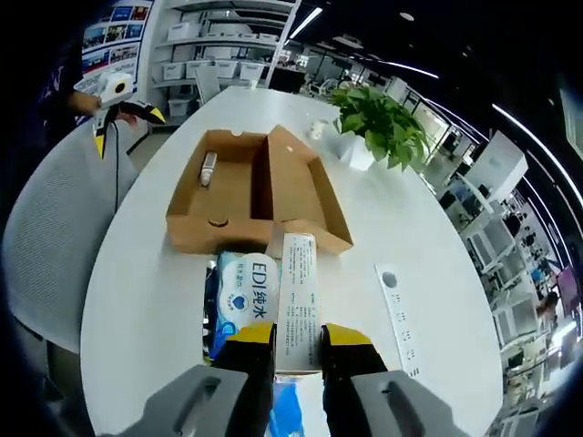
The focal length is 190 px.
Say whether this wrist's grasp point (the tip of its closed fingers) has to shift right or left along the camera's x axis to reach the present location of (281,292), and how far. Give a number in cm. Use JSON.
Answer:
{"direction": "left", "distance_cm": 2.3}

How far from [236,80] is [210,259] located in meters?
2.230

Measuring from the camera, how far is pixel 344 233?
364 millimetres

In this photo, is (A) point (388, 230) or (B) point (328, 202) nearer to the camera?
(B) point (328, 202)

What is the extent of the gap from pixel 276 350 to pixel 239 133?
675 mm

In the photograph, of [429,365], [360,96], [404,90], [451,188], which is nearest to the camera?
[429,365]

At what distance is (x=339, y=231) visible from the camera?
0.374 m

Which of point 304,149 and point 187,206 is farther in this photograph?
point 304,149

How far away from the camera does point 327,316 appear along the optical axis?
0.292 meters

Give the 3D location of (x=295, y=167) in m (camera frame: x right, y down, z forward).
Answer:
(-0.010, -0.165, 0.448)

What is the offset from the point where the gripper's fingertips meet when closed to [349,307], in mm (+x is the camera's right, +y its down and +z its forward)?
(75, 70, 185)

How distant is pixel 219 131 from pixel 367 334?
532 mm

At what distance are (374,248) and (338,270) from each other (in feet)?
0.417

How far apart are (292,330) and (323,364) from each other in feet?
0.091

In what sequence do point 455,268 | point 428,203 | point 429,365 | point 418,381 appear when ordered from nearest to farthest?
1. point 418,381
2. point 429,365
3. point 455,268
4. point 428,203

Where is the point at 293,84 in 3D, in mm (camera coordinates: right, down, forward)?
(-86, -2124, 2078)

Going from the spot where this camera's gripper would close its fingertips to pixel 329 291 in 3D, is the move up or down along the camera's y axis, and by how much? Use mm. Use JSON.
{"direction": "down", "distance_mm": 42}

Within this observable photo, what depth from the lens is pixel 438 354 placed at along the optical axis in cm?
28.9

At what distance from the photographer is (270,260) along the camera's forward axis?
25.5cm

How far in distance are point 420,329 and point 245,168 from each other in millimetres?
561

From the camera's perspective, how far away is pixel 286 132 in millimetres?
431

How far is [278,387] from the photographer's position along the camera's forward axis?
161mm

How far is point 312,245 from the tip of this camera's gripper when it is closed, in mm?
57

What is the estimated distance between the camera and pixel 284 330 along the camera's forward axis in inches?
4.01

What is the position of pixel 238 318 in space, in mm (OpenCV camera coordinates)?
(-67, 90, 189)

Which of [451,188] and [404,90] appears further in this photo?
[404,90]

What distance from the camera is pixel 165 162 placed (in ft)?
1.285
